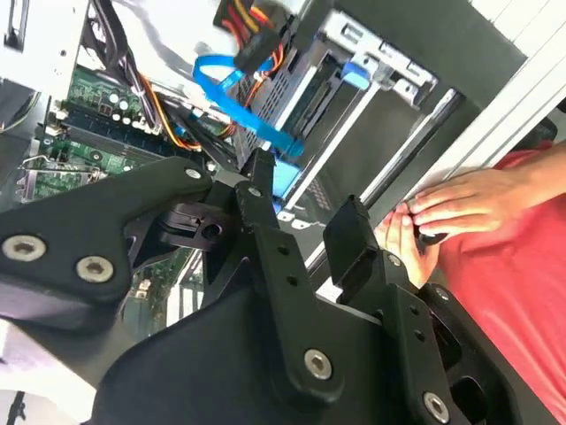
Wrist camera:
Say which is more distant from the camera: pixel (15, 224) or pixel (348, 69). Reply in plain English.
In terms of distance to the camera, between pixel (15, 224) and pixel (348, 69) the larger belongs to pixel (348, 69).
Report the depth value at pixel (15, 345). (Unit: centimeters) Reply in plain English.
The camera sees pixel (15, 345) at a depth of 6.1 centimetres.
How far is pixel (348, 69) from pixel (141, 121) (centimeters)? Reply in plain English.
The segment joining pixel (348, 69) and pixel (141, 121) has a length of 20.7 centimetres.
Next: pixel (141, 121) or pixel (264, 48), which is closer to the camera? Reply in plain English.
The nearer to the camera, of pixel (141, 121) and pixel (264, 48), is pixel (264, 48).
What depth does the camera see pixel (502, 367) at (centimeters)? Reply in plain English.
Along the camera's viewing axis, pixel (502, 367) is 9.4 centimetres out.
Give the 3D distance separating pixel (15, 345) and pixel (44, 361). (Unit: centimeters) Reply in plain English.
In the real scene, pixel (15, 345) and pixel (44, 361) are separated by 0.7 centimetres, point to point.
Based on this photo, what's the distance between pixel (264, 48) and pixel (502, 367) (centimeters)? Reply in plain English.
The distance separating pixel (264, 48) and pixel (502, 367) is roughly 15.3 centimetres.
Estimate depth: pixel (44, 361). (Unit: centimeters) Reply in plain English.
Pixel (44, 361) is at a depth of 6.0 centimetres.
